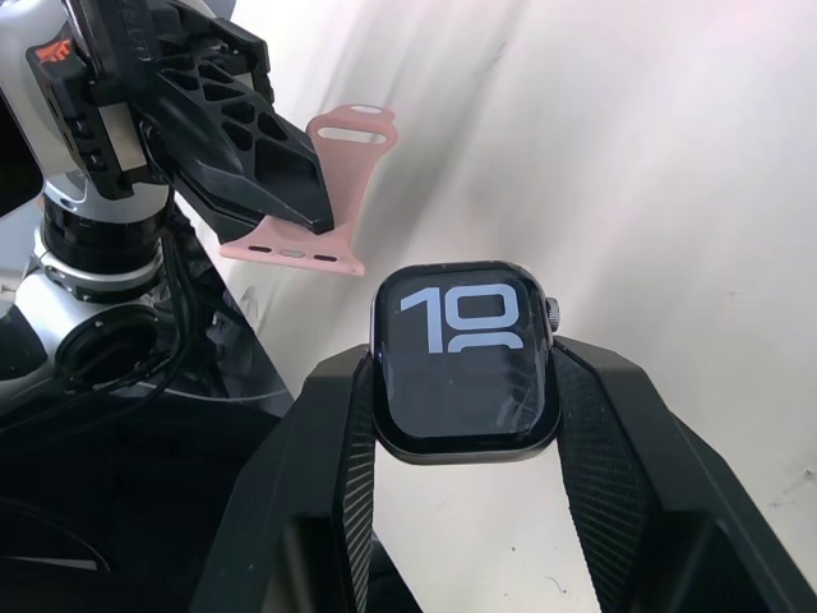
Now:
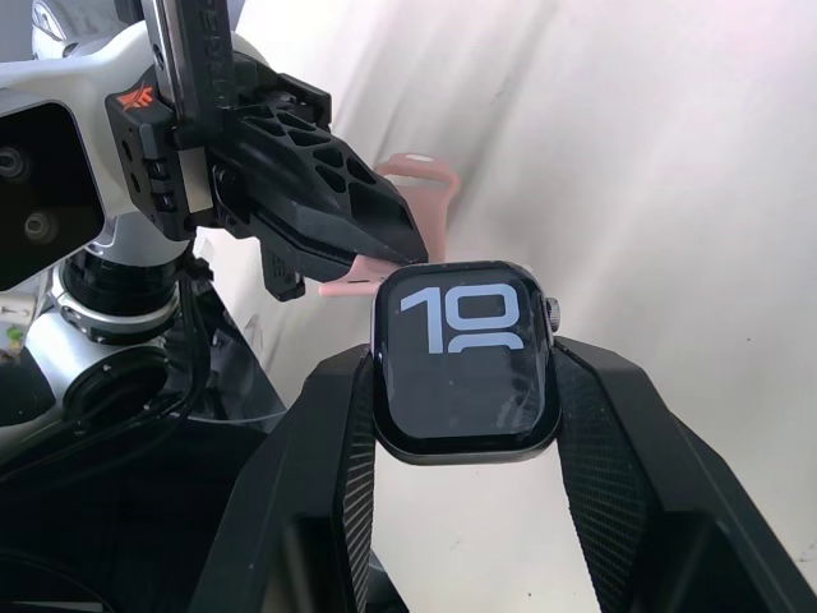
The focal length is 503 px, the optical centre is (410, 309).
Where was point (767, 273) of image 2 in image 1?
[728, 224]
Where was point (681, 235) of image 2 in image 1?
[647, 189]
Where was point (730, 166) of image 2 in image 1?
[698, 119]
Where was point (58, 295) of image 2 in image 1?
[41, 255]
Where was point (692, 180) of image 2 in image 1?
[661, 134]
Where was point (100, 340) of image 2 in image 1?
[86, 298]
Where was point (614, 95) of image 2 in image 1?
[591, 52]
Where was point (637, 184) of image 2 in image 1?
[609, 140]
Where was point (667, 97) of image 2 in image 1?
[640, 53]
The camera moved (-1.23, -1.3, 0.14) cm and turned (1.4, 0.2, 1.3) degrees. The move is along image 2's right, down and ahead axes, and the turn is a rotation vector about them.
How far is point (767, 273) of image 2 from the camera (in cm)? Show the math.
Match in image 1: (728, 224)
Lens distortion: small
With the camera's turn undone = (728, 224) rotated by (-1.4, -0.2, -1.3) degrees = (722, 230)
Parallax in x = 722 - 767 = -45 px
Pixels from centre = 722 - 410 = 312 px
Depth = (focal length × move right - pixels from centre × move ahead) / parallax = (503 × (-1.23) - 312 × 0.14) / (-45) = (-618.69 - 43.68) / (-45) = -662.37 / (-45) = 14.7 cm
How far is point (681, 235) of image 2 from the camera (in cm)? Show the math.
Match in image 1: (647, 189)
Lens distortion: small
With the camera's turn undone = (647, 189) rotated by (-1.4, -0.2, -1.3) degrees = (641, 197)
Parallax in x = 641 - 681 = -40 px
Pixels from centre = 641 - 410 = 231 px
Depth = (focal length × move right - pixels from centre × move ahead) / parallax = (503 × (-1.23) - 231 × 0.14) / (-40) = (-618.69 - 32.34) / (-40) = -651.03 / (-40) = 16.3 cm
